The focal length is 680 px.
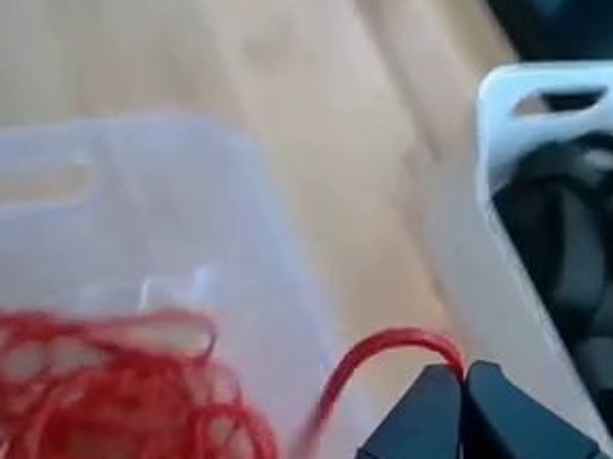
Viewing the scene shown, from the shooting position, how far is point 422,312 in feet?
0.97

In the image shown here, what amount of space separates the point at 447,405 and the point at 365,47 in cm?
31.9

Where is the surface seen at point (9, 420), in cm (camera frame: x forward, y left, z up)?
(21.6, 8.8, -5.8)

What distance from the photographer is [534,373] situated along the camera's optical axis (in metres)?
0.25

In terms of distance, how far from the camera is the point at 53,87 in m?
0.30

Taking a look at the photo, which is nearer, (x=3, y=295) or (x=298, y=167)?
(x=3, y=295)

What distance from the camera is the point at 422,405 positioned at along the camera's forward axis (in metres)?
0.08

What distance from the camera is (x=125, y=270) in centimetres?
26.6

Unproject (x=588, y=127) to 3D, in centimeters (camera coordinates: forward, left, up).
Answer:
(32.0, -13.7, 5.0)

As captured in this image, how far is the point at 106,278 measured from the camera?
0.26m

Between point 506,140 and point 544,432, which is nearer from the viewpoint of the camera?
point 544,432

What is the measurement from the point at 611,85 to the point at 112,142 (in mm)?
223

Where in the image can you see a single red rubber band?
(392, 337)

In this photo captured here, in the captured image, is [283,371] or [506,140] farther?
[506,140]

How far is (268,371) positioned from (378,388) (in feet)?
0.15

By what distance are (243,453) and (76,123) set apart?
0.15 metres

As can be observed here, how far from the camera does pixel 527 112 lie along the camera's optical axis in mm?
311

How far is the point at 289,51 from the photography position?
0.36m
